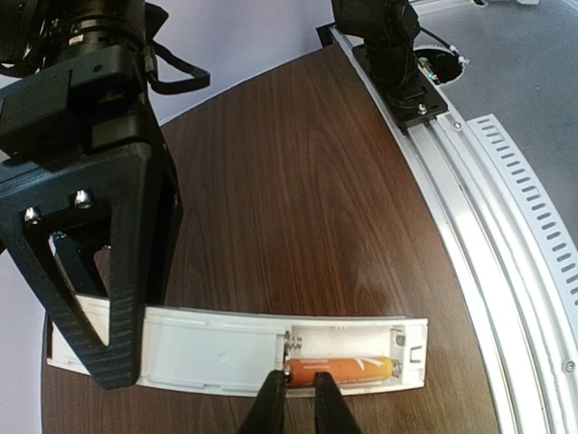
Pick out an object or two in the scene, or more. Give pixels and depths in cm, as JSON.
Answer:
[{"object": "remote control", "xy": [209, 353], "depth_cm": 9.4}, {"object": "orange battery", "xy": [348, 369], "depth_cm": 10.2}, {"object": "slotted aluminium rail", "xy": [488, 208], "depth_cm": 25.7}]

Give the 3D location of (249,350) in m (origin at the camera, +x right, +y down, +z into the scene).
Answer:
(-0.016, 0.042, 0.097)

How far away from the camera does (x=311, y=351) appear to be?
10.4 centimetres

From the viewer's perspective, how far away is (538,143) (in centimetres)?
25.9

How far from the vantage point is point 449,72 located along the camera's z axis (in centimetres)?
34.7

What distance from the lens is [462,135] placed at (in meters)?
0.299

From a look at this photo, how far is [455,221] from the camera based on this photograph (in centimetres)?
26.6

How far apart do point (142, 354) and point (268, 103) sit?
429mm

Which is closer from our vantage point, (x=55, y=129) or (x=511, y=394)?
(x=55, y=129)

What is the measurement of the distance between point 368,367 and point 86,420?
46.9 centimetres

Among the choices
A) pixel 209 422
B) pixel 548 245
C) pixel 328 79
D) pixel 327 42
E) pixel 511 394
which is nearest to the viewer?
pixel 511 394

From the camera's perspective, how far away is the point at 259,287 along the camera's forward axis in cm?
31.4

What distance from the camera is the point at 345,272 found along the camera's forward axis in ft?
0.943

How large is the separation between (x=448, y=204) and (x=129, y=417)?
0.452m

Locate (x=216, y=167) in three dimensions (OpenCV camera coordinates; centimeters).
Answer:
(-11.6, -8.4, 42.2)

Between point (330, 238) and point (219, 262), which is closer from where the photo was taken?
point (330, 238)

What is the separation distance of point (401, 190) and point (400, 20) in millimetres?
182

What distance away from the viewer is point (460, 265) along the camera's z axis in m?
0.248
